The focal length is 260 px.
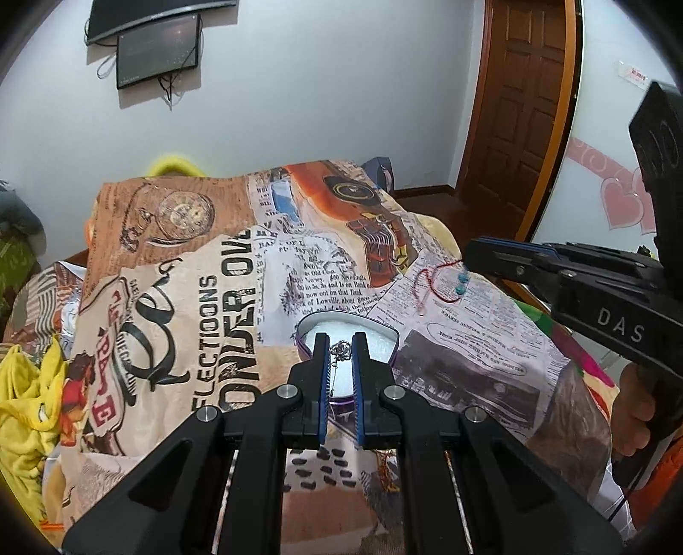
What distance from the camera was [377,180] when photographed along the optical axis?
1389 millimetres

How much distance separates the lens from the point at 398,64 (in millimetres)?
1191

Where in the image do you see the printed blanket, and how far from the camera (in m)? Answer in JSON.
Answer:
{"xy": [205, 308], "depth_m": 0.272}

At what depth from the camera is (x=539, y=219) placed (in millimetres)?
945

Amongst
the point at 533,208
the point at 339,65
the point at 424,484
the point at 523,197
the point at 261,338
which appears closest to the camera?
the point at 424,484

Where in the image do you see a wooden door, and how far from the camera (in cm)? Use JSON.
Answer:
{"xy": [517, 98], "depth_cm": 119.1}

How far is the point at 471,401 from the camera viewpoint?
208 mm

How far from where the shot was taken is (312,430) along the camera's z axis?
67mm

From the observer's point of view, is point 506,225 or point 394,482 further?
point 506,225

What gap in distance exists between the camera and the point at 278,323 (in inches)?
10.66

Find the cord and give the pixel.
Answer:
(440,280)

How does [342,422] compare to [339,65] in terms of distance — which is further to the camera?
[339,65]

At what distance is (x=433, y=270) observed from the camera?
0.373 meters

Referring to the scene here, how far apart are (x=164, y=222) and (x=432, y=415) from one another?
1.738ft

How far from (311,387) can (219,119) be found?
1333mm

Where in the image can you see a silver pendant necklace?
(342, 349)

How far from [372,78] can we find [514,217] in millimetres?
1340

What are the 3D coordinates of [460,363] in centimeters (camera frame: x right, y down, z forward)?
(12.5, 9.3, 24.8)

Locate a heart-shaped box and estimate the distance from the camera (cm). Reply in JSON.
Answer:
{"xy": [386, 331], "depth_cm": 25.6}

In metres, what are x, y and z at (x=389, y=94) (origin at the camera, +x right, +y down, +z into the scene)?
(0.284, -1.109, 1.315)

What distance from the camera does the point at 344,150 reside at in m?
1.451

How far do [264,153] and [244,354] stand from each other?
126.5 centimetres
